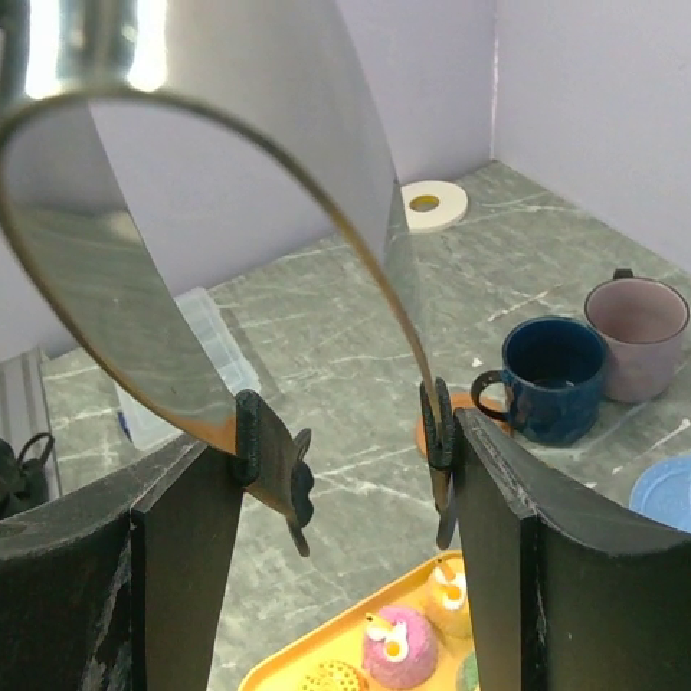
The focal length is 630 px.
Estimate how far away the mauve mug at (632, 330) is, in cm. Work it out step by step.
Actual size ≈ 11.6 cm
Endpoints: (616, 399), (645, 278)
Size in pixels = sqrt((645 - 616)^2 + (399 - 278)^2) = 124 px
Depth = focal length * actual size / size in pixels = 630 * 11.6 / 124 = 58.9 cm
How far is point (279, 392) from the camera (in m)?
0.68
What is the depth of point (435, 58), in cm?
83.7
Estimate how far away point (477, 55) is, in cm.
86.7
